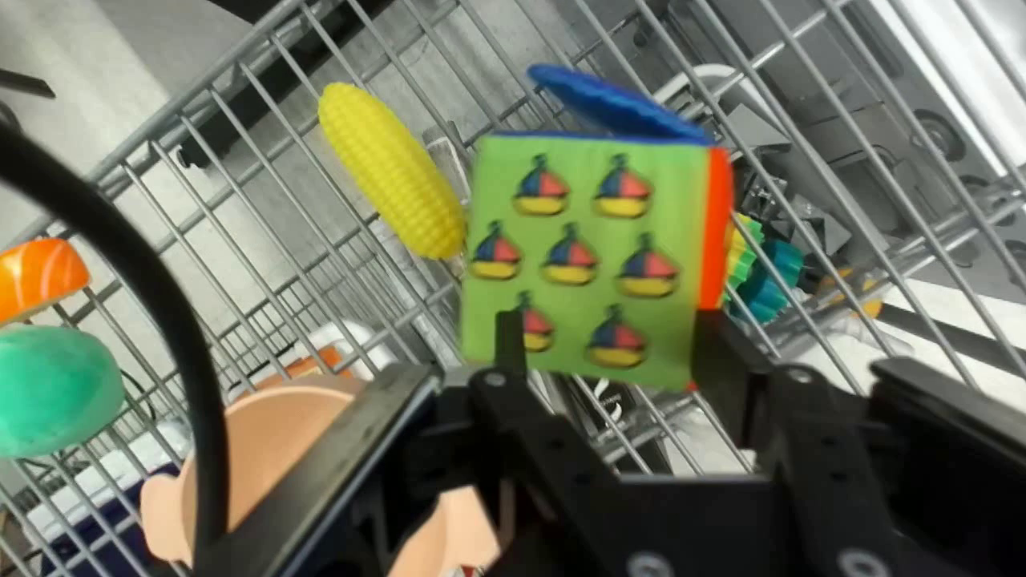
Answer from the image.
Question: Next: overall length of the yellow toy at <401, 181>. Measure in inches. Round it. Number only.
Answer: 4

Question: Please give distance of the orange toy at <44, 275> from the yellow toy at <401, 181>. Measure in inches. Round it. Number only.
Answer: 7

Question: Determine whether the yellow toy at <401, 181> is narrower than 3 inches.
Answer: Yep.

